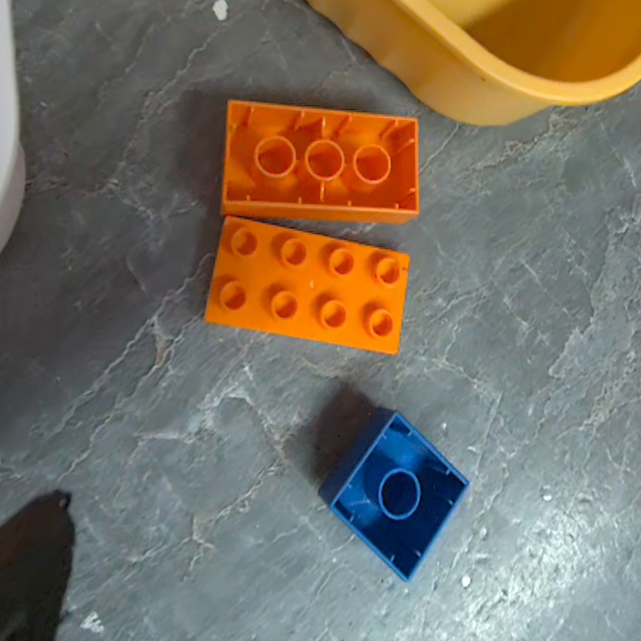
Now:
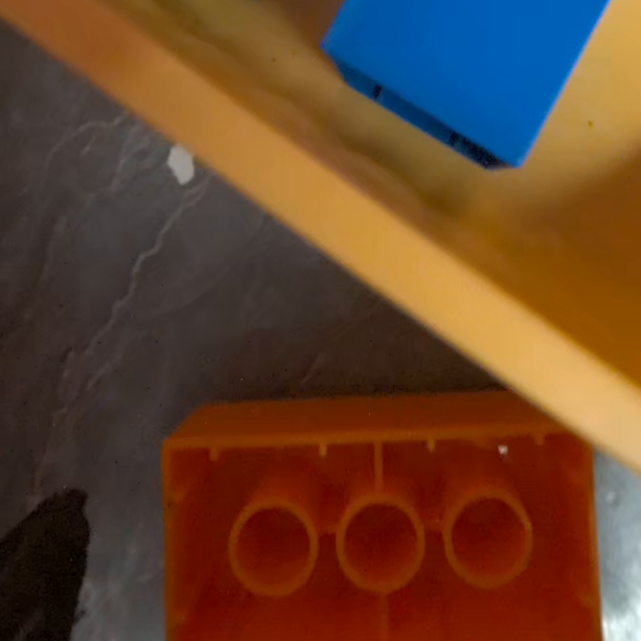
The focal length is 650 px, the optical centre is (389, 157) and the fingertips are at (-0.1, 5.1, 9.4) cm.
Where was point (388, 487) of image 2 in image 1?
[330, 137]
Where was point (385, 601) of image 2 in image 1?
[324, 185]
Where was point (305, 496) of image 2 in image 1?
[291, 136]
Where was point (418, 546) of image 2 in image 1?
[341, 164]
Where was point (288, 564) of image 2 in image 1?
[281, 166]
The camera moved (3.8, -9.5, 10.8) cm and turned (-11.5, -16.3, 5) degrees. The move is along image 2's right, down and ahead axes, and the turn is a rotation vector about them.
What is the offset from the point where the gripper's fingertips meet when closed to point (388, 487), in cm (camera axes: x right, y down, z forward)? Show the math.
In image 1: (330, 137)
Lens distortion: small
Without the rotation = (330, 137) rotated by (11.5, 16.3, -5) degrees = (510, -1)
Shift in y = -1 - 487 = -488 px
Pixels from centre = -1 - 157 = -158 px
Depth = (focal length · move down - pixels from centre · move ahead) / shift = (650 · (-9.5) - (-158) · 10.8) / (-488) = (-6175 - (-1706.4)) / (-488) = -4468.6 / (-488) = 9.2 cm
Right of the camera ≈ 0.0 cm
Down from the camera ≈ 4.4 cm
From the fingertips = (right, down, depth) - fingertips = (0.0, 4.4, 9.2) - (-0.1, 5.1, 9.4) = (0.1, -0.7, -0.2) cm
If I closed now, would that point be between the fingertips? yes
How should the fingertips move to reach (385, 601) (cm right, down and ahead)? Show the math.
In image 1: (324, 185)
Lens distortion: small
Without the rotation = (324, 185) rotated by (11.5, 16.3, -5) degrees = (508, 50)
Shift in y = 50 - 601 = -551 px
Pixels from centre = 50 - 157 = -107 px
Depth = (focal length · move down - pixels from centre · move ahead) / shift = (650 · (-9.5) - (-107) · 10.8) / (-551) = (-6175 - (-1155.6)) / (-551) = -5019.4 / (-551) = 9.1 cm
Right of the camera ≈ -0.1 cm
Down from the camera ≈ 5.8 cm
From the fingertips = (right, down, depth) - fingertips = (-0.1, 5.8, 9.1) - (-0.1, 5.1, 9.4) = (0.0, 0.7, -0.3) cm
If I closed now, would that point be between the fingertips? yes
